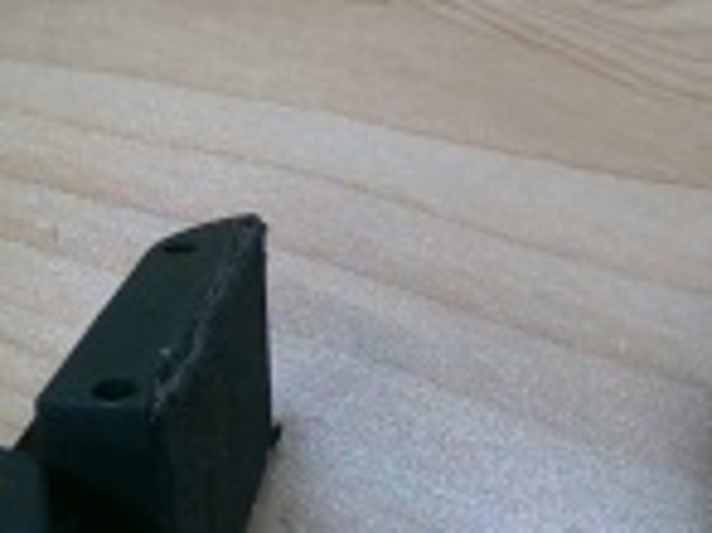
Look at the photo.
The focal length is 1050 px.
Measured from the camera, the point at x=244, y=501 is 9.9 centimeters away.
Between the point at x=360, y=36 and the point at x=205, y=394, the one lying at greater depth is the point at x=360, y=36.
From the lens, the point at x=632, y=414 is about 11.1 centimeters away.
